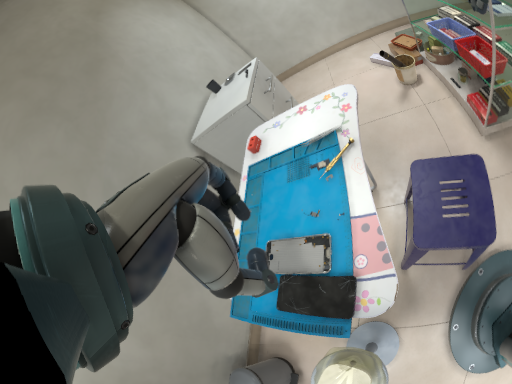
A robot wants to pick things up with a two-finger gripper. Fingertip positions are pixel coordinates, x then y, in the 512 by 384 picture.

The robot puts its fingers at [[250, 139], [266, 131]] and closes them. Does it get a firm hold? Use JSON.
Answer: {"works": false, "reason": "misses"}

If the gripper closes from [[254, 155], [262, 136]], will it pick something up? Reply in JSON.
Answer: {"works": true}

